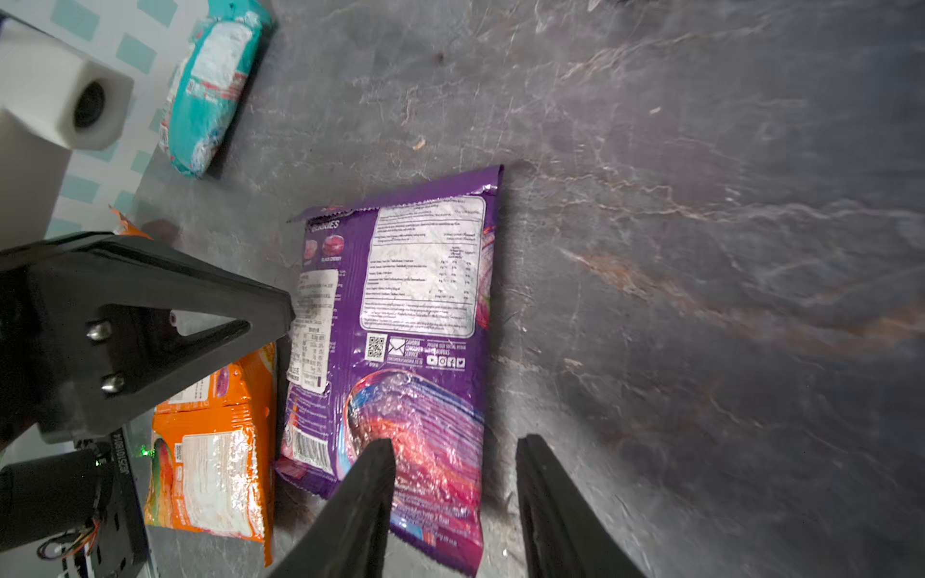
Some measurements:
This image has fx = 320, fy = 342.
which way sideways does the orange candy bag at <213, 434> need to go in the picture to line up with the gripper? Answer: Right.
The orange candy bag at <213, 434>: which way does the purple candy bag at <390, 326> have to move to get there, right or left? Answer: Left.
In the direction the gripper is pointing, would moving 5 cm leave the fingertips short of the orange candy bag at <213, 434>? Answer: Yes.
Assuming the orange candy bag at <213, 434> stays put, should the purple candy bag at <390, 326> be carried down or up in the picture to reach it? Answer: Down.
